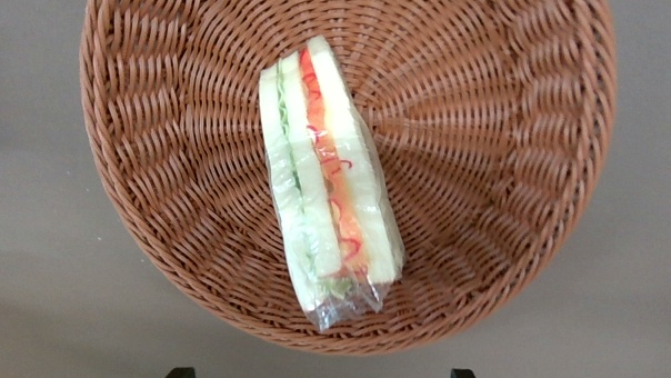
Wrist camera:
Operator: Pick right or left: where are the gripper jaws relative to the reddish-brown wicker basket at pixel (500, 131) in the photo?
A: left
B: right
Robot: A
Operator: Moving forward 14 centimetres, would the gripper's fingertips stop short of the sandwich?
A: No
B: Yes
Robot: A
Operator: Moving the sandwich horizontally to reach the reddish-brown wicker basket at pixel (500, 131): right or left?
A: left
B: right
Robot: B
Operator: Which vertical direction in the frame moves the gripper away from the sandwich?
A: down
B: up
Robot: A
